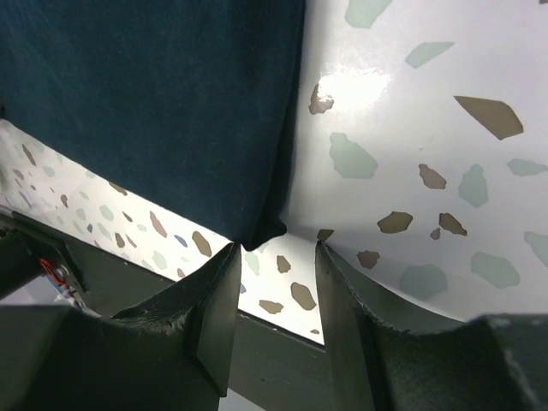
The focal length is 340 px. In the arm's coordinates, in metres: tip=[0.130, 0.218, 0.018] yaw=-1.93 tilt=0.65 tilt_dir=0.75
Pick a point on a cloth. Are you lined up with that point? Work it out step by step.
Cloth: at (168, 96)
Spot straight below the gripper: (291, 238)
Gap right in the picture ≈ -0.061 m
Gap up in the picture ≈ 0.057 m
Picture right, in the arm's axes = (cos(yaw), sin(yaw)) = (cos(-1.93), sin(-1.93)) = (-0.352, -0.936)
Picture up, in the arm's axes = (-sin(yaw), cos(yaw)) = (0.936, -0.352)
Move = gap right × picture right + gap up × picture up = -0.061 × (-0.352, -0.936) + 0.057 × (0.936, -0.352) = (0.075, 0.037) m
Target = tip + move = (0.130, 0.218) + (0.075, 0.037) = (0.205, 0.255) m
Length of the move = √(0.075² + 0.037²) = 0.084 m
Lined up (within 0.02 m)? 0.084 ≥ 0.02, so no
